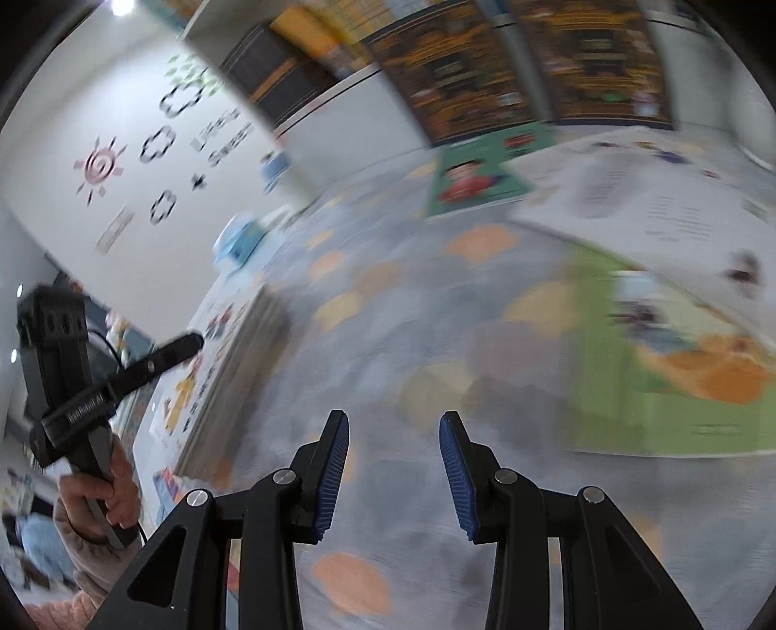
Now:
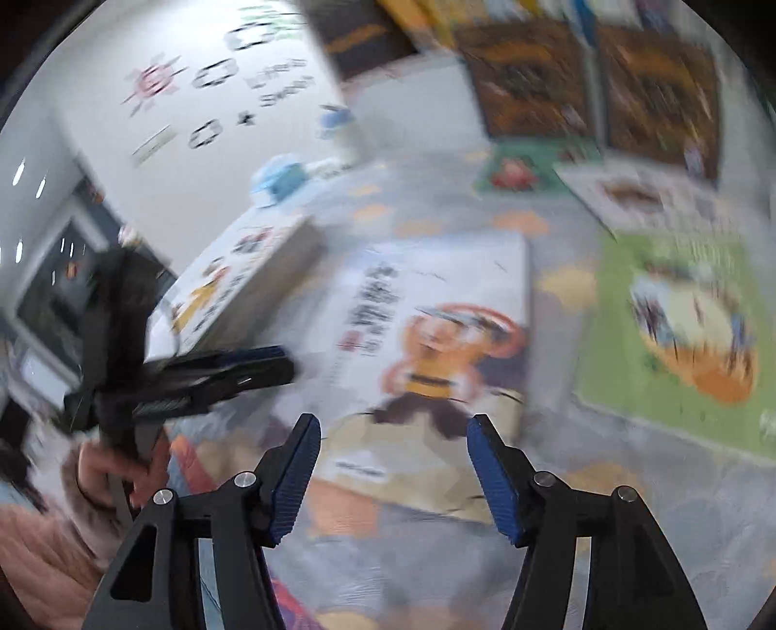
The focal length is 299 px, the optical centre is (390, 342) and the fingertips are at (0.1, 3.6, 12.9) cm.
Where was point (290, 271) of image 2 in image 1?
[261, 347]
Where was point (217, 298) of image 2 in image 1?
[197, 394]
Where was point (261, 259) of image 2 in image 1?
[229, 344]
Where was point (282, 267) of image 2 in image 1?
[252, 346]
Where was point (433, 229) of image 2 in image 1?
[391, 270]
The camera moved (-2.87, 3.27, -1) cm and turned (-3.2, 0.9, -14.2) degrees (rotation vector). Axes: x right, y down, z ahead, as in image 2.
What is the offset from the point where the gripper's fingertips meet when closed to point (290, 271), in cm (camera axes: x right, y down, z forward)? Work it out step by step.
Match in image 1: (261, 347)
Lens distortion: too large to triangulate
Estimated depth ~ 32.4 cm
Right of the camera ~ -11.5 cm
Down from the camera ~ -8.3 cm
Offset = (right, down, depth) - fingertips = (-11.5, -8.3, 32.4) - (0.1, 3.6, 12.9) = (-11.6, -11.9, 19.5) cm
Between the fingers? no
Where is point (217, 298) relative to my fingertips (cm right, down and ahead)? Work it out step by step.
Match in image 1: (197, 394)
Lens distortion: too large to triangulate
Estimated depth ~ 28.2 cm
Right of the camera ~ -18.8 cm
Down from the camera ~ -4.8 cm
Offset = (right, down, depth) - fingertips = (-18.8, -4.8, 28.2) - (0.1, 3.6, 12.9) = (-18.9, -8.4, 15.3) cm
Between the fingers? no
